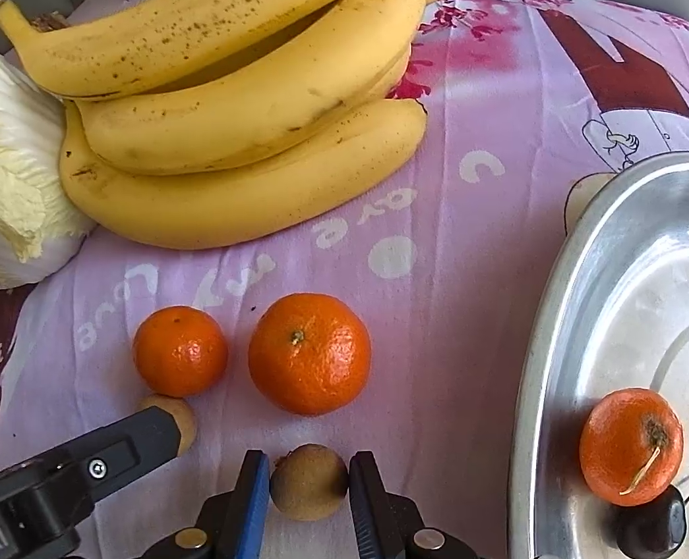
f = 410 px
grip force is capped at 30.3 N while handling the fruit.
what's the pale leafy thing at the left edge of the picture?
cabbage
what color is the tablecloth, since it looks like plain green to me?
purple
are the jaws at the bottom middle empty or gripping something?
gripping a small round brown thing
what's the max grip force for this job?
the grip force is capped at 30.3 N.
Less than 6 inches between the lens and the steel plate @ (548,353)?
Yes.
What distance is the tangerine @ (630,446) from the camera at, in inches? Roughly is fine.
4 inches, roughly.
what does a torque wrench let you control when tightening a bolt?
how much torque you apply
Give me the range from the camera to the spot at (55,158). (Unit: inches) Roughly is fine.
The depth is 7 inches.
